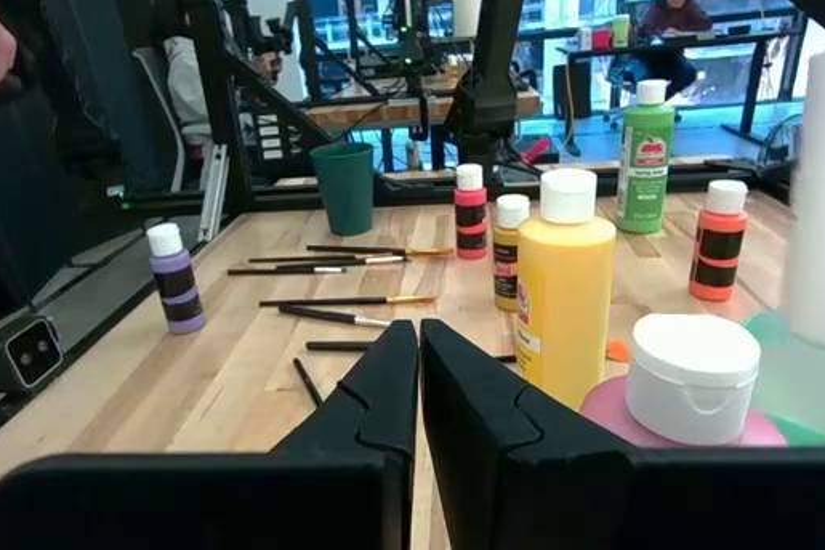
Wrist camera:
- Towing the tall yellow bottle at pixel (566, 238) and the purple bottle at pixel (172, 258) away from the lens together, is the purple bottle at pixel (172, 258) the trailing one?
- No.
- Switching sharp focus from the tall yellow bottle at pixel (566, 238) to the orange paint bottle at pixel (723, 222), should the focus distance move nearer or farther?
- Farther.
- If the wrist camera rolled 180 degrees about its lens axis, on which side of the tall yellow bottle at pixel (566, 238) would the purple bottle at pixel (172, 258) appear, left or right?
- Right.
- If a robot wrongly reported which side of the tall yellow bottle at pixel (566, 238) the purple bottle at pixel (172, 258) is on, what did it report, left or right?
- Right.
